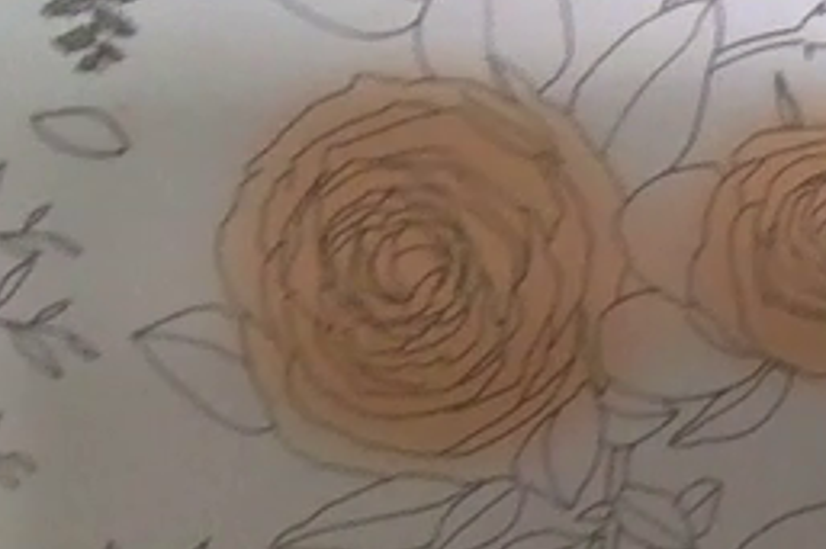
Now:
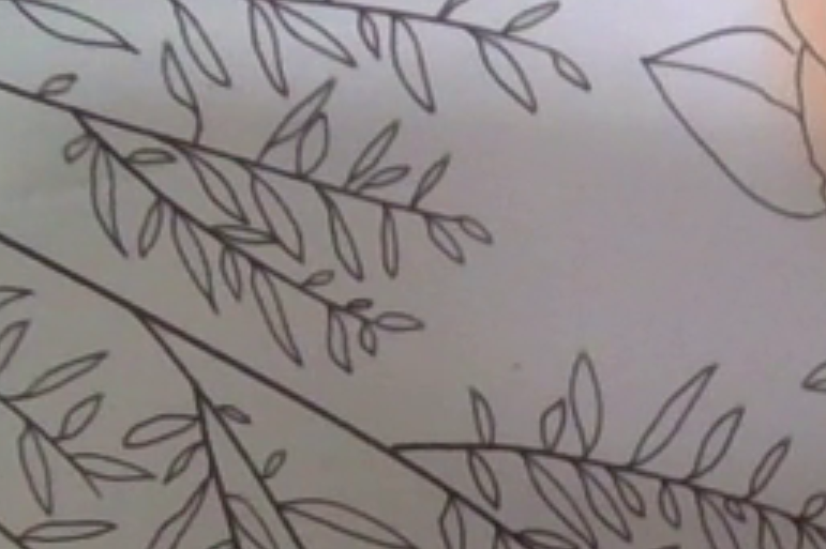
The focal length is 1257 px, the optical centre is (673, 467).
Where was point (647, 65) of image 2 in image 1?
[137, 338]
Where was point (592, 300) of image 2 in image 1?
[114, 504]
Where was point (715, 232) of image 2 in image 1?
[196, 448]
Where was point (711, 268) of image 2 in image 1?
[197, 473]
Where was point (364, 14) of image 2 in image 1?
out of view
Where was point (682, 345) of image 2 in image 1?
[182, 529]
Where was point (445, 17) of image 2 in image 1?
out of view
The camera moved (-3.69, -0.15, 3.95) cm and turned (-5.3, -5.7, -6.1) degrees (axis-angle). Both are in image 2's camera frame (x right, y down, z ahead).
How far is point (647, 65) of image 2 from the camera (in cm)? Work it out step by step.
In image 1: (137, 338)
Lens distortion: small
With the camera's turn undone = (137, 338) rotated by (5.3, 5.7, 6.1) degrees = (294, 177)
Disparity in x = 294 - 647 = -353 px
Pixels from centre = 294 - 673 = -379 px
Depth = (focal length * move right - pixels from centre * move ahead) / disparity = (1257 * (-3.69) - (-379) * 3.95) / (-353) = (-4638.33 - (-1497.05)) / (-353) = -3141.28 / (-353) = 8.9 cm
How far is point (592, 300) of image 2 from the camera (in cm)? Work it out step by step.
In image 1: (114, 504)
Lens distortion: small
With the camera's turn undone = (114, 504) rotated by (5.3, 5.7, 6.1) degrees = (261, 337)
Disparity in x = 261 - 592 = -331 px
Pixels from centre = 261 - 673 = -412 px
Depth = (focal length * move right - pixels from centre * move ahead) / disparity = (1257 * (-3.69) - (-412) * 3.95) / (-331) = (-4638.33 - (-1627.4)) / (-331) = -3010.93 / (-331) = 9.1 cm
